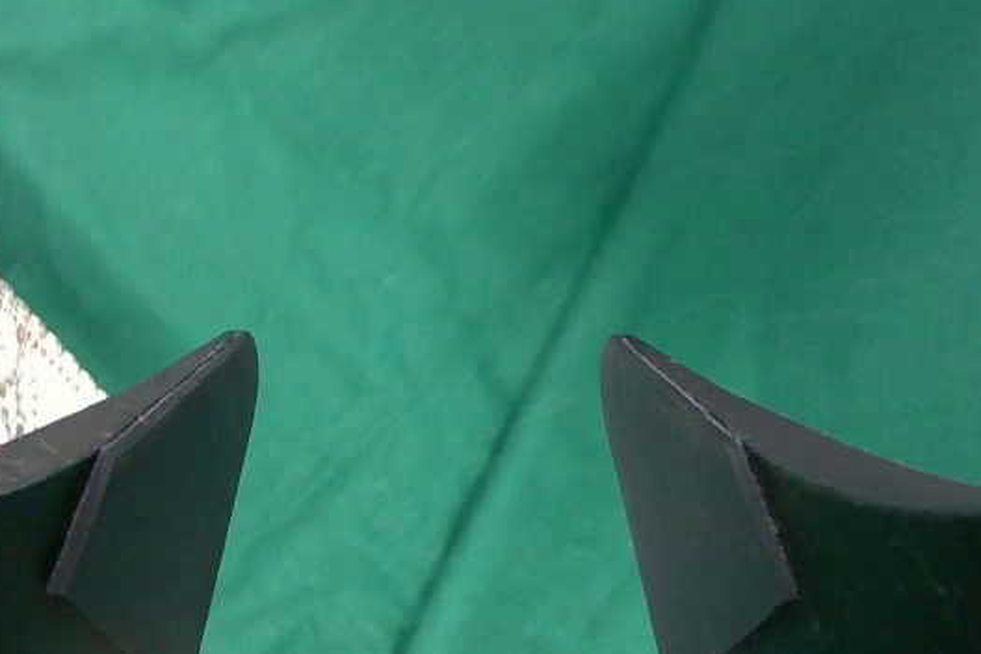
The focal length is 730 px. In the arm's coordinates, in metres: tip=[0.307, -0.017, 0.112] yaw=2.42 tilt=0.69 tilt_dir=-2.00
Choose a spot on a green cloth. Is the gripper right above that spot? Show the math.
Green cloth: pixel (430, 95)
Spot straight below the gripper: (491, 235)
Gap right in the image ≈ -0.022 m
Gap up in the image ≈ 0.047 m
Image right, in the arm's axes = (cos(yaw), sin(yaw)) = (cos(2.42), sin(2.42)) = (-0.751, 0.661)
Image up, in the arm's axes = (-sin(yaw), cos(yaw)) = (-0.661, -0.751)
Move = gap right × image right + gap up × image up = -0.022 × (-0.751, 0.661) + 0.047 × (-0.661, -0.751) = (-0.015, -0.050) m
Goal = tip + move = (0.307, -0.017) + (-0.015, -0.050) = (0.292, -0.067) m
Distance to move = √((-0.015)² + (-0.050)²) = 0.052 m
Lined up (within 0.02 m)? 0.052 ≥ 0.02, so no
